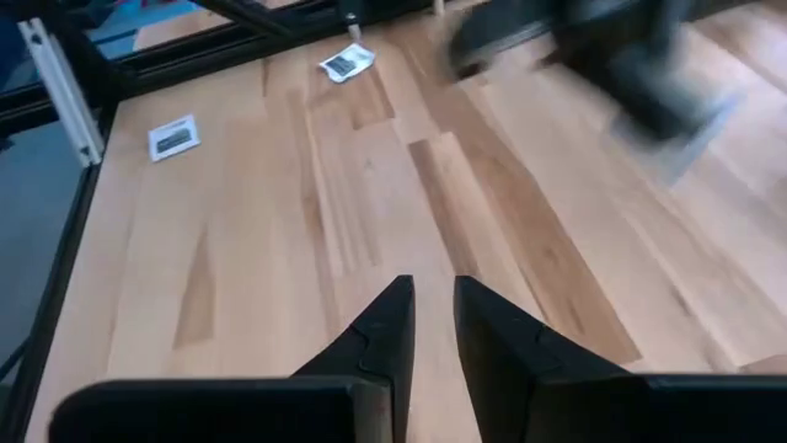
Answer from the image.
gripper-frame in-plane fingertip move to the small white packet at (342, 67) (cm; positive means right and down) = [-7.6, -6.2]
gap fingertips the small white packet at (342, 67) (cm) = 39.6
